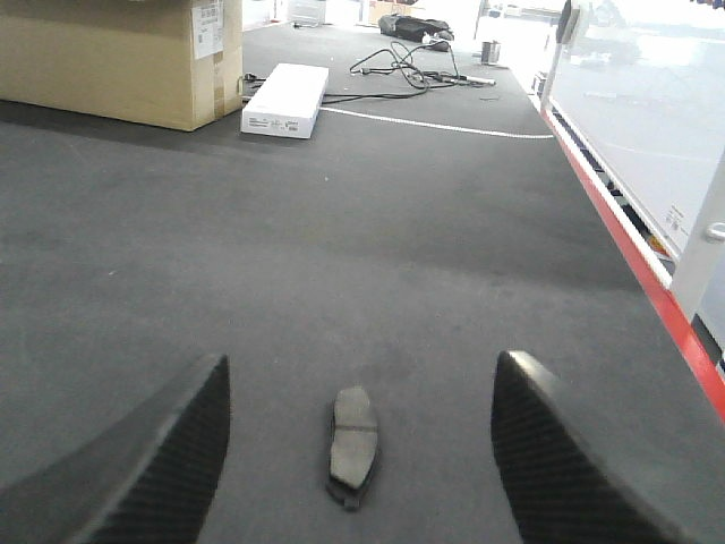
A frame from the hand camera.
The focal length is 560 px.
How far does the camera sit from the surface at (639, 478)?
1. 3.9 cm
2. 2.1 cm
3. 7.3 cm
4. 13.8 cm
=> 3
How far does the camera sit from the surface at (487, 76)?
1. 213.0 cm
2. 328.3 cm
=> 1
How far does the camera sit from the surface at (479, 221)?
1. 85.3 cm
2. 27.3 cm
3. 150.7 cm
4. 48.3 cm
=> 1
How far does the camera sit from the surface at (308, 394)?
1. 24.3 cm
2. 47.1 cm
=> 2
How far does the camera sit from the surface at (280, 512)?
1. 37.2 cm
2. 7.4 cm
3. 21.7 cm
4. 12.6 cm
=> 1
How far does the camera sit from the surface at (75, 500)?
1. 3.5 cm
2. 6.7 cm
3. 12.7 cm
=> 2
